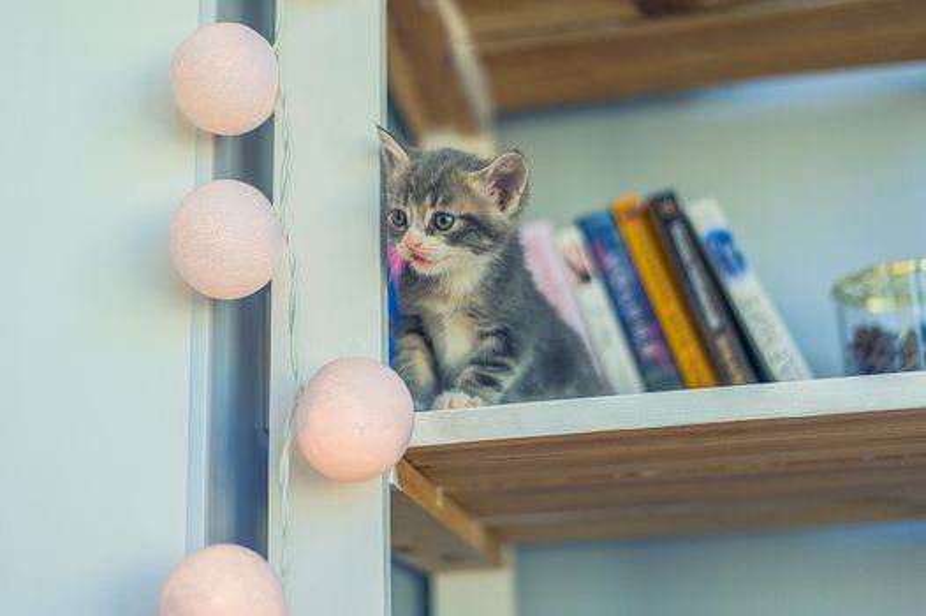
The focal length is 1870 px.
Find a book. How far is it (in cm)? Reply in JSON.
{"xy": [701, 291], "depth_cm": 159.5}
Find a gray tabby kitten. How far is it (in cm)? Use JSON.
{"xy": [472, 287], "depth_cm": 142.6}
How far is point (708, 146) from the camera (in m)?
1.899
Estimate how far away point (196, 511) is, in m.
1.285
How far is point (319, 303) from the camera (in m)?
1.363
